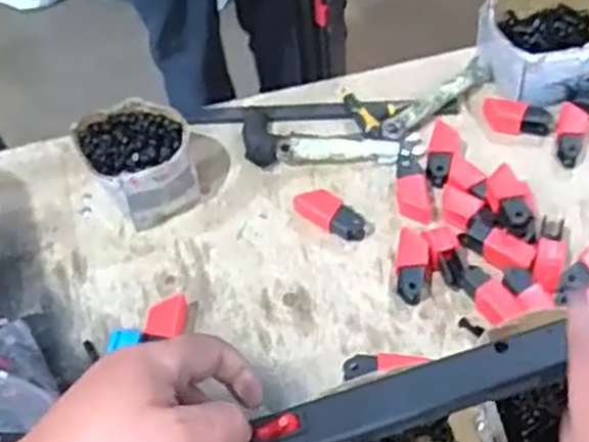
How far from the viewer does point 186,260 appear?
90.0 cm

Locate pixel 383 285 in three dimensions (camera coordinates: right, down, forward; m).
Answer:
(0.100, 0.073, 0.861)

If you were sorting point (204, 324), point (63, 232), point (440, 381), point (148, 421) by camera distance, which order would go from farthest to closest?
1. point (63, 232)
2. point (204, 324)
3. point (440, 381)
4. point (148, 421)

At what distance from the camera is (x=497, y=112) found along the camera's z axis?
3.345ft

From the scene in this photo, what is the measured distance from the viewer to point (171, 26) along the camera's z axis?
1509mm

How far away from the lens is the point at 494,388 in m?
0.425

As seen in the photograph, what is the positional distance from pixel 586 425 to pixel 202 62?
1333 mm

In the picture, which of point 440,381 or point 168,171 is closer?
point 440,381

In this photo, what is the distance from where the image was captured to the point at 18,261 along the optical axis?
3.001 ft

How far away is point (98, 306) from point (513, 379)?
55.8 cm

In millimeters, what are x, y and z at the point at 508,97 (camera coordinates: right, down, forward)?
(287, -163, 1042)

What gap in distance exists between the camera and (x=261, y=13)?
1622mm

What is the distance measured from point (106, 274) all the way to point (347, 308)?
0.883 feet

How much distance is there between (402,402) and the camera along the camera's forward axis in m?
0.425

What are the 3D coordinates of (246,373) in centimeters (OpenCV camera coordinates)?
(-2.7, 8.7, 44.2)

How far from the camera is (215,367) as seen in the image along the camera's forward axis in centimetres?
42.6

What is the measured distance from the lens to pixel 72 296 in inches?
34.63

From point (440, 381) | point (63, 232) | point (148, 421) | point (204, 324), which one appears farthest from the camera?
point (63, 232)

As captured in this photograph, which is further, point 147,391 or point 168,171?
point 168,171

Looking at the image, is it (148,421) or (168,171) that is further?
(168,171)

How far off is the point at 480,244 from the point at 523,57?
0.877ft

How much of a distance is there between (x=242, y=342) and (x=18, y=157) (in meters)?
0.395

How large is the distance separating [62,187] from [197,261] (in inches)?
7.82
